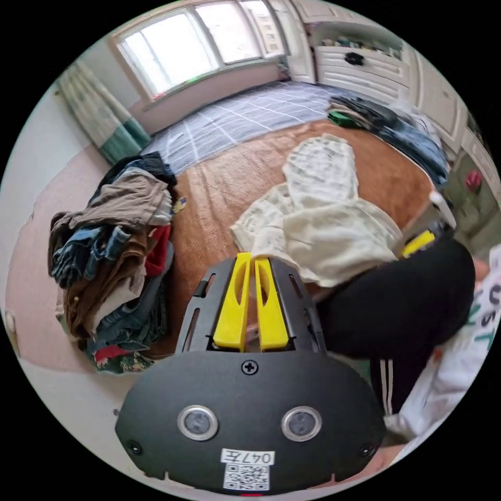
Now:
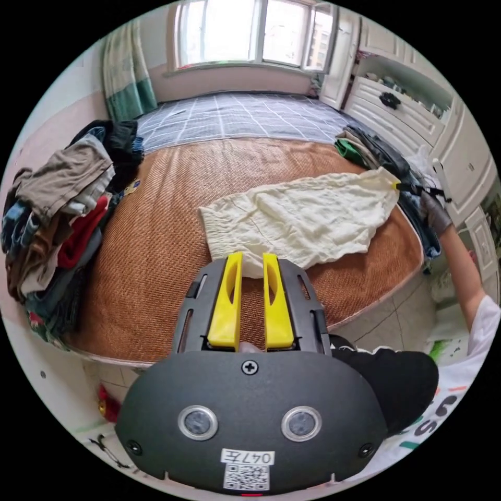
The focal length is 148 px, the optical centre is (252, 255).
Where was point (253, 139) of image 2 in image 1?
[261, 136]
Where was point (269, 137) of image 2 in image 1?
[272, 131]
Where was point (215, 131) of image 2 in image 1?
[225, 141]
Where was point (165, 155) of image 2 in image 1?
[195, 172]
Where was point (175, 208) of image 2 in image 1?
[231, 205]
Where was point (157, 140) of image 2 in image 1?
[178, 164]
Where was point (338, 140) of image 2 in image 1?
[329, 113]
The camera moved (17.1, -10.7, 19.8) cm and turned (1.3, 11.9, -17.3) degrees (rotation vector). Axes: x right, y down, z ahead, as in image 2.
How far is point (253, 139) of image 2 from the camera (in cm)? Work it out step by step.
Match in image 1: (261, 136)
Lens distortion: too large to triangulate
Estimated depth ≈ 105.0 cm
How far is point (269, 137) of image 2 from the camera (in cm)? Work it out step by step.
Match in image 1: (272, 131)
Lens distortion: too large to triangulate
Estimated depth ≈ 109.4 cm
